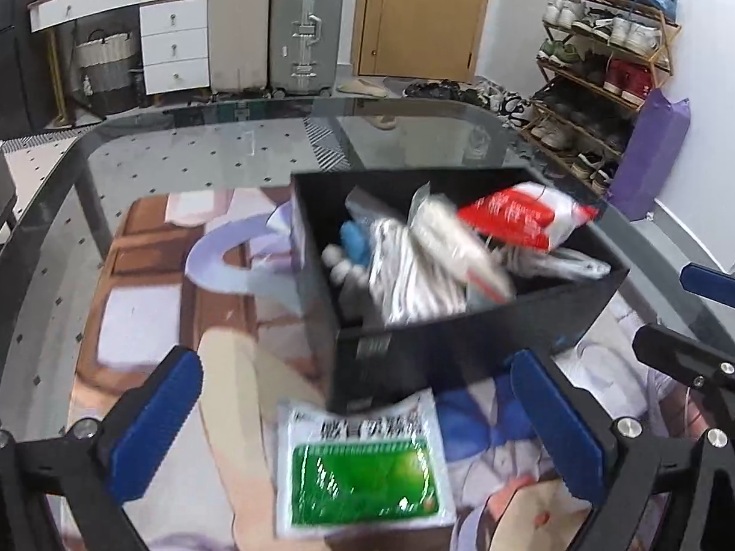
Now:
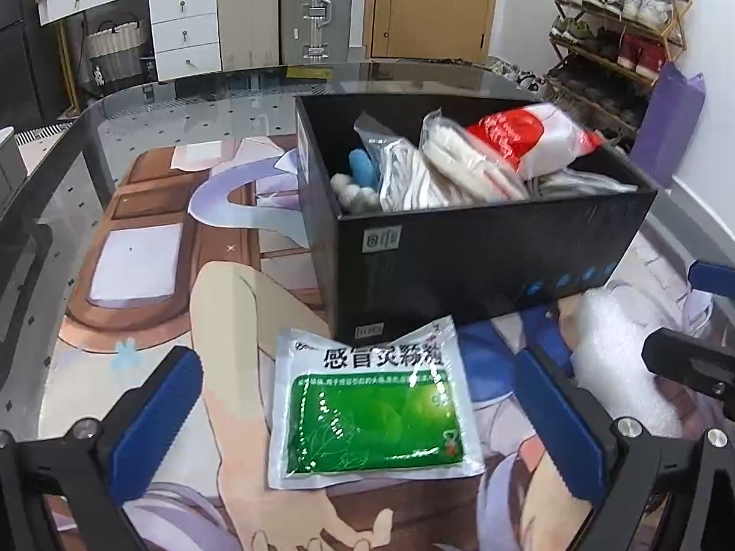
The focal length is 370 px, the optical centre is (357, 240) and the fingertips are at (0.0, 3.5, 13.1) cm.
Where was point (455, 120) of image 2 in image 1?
[442, 196]
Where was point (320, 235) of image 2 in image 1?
[313, 308]
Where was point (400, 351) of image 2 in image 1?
[387, 422]
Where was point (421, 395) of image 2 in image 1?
[403, 461]
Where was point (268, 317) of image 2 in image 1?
[268, 388]
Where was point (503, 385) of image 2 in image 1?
[475, 447]
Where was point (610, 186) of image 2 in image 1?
[586, 268]
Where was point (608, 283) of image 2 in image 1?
[579, 344]
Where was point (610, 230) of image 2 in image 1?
[582, 307]
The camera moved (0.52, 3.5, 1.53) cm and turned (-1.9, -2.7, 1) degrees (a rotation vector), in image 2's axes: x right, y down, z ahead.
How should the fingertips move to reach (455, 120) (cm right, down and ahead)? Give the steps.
In image 1: (442, 196)
Lens distortion: too large to triangulate
Depth by eye ≈ 22.7 cm
Right of the camera ≈ 6.4 cm
Down from the camera ≈ -7.9 cm
From the fingertips = (right, down, depth) - fingertips = (6.4, -7.9, 22.7) - (0.0, 3.5, 13.1) = (6.4, -11.4, 9.6) cm
Between the fingers? no
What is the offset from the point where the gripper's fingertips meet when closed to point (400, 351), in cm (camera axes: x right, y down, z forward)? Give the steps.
In image 1: (387, 422)
Lens distortion: too large to triangulate
Depth by eye ≈ 14.4 cm
Right of the camera ≈ 1.7 cm
Down from the camera ≈ 4.5 cm
From the fingertips = (right, down, depth) - fingertips = (1.7, 4.5, 14.4) - (0.0, 3.5, 13.1) = (1.7, 1.0, 1.3) cm
Between the fingers? maybe
